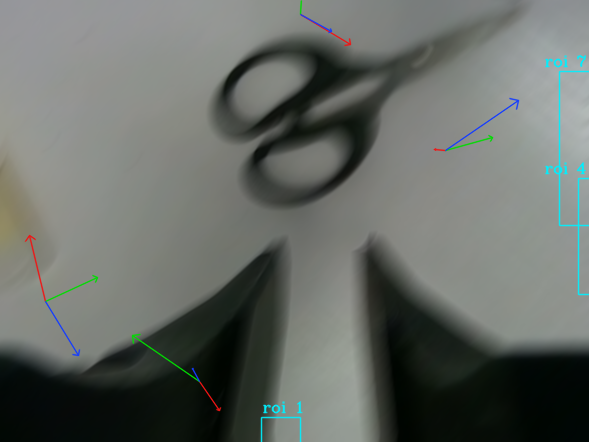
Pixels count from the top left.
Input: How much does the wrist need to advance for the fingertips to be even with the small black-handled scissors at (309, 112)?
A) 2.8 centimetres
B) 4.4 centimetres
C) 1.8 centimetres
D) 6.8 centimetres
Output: D
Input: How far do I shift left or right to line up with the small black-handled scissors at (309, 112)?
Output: 0.6 centimetres to the left
